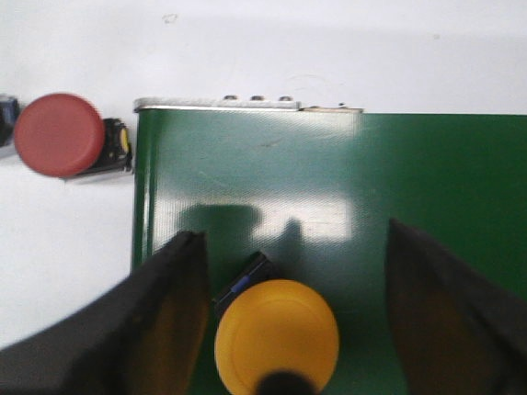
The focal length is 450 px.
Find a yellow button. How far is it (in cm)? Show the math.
Pixel: (279, 326)
Opposite edges: (215, 339), (337, 333)
Apparent size = sqrt((337 - 215)**2 + (339 - 333)**2) = 122 px
Physical size ~ 4.4 cm
Depth = focal length * physical size / apparent size = 450 * 4.4 / 122 = 16.2 cm
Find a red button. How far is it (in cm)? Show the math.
Pixel: (60, 128)
Opposite edges: (40, 97), (77, 172)
Apparent size = sqrt((77 - 40)**2 + (172 - 97)**2) = 84 px
Physical size ~ 3.8 cm
Depth = focal length * physical size / apparent size = 450 * 3.8 / 84 = 20.4 cm
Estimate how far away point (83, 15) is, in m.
0.284
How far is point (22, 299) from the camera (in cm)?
26.0
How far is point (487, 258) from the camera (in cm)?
22.9
